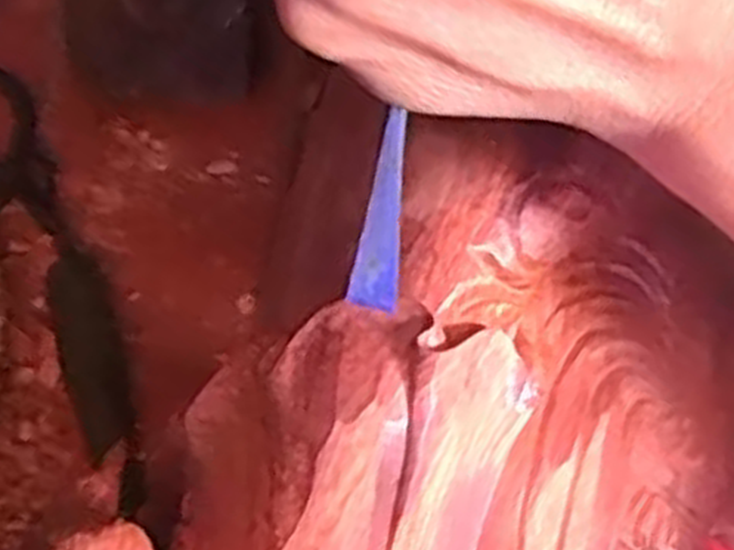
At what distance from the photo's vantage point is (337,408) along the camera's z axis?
0.198 metres

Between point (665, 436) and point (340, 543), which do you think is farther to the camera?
point (665, 436)

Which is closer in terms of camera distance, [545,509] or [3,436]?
[545,509]

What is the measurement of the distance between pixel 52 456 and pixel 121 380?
52 millimetres

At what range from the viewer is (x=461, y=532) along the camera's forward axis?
200 mm

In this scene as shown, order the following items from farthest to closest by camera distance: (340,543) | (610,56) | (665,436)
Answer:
(665,436) > (340,543) > (610,56)

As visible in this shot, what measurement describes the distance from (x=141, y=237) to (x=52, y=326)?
69mm

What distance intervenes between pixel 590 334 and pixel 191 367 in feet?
1.156

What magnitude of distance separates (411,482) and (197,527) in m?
0.048

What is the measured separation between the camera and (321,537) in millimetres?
191

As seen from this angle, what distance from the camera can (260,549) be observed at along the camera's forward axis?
0.639ft

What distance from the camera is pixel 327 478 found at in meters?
0.195

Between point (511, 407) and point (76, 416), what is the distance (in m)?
0.384

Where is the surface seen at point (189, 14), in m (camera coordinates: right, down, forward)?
(-0.099, -0.146, 0.583)

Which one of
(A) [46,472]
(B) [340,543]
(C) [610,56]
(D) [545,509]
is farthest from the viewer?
(A) [46,472]

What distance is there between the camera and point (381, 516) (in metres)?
0.193

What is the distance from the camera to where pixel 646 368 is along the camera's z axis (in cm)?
23.5

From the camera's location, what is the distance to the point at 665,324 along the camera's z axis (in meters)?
0.247

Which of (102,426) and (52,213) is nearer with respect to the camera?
(102,426)

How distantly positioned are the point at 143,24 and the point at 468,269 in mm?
439

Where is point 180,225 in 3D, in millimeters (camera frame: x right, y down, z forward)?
(-105, -28, 595)

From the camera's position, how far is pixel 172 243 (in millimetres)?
591

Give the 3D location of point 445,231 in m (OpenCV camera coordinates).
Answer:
(0.016, -0.009, 0.210)
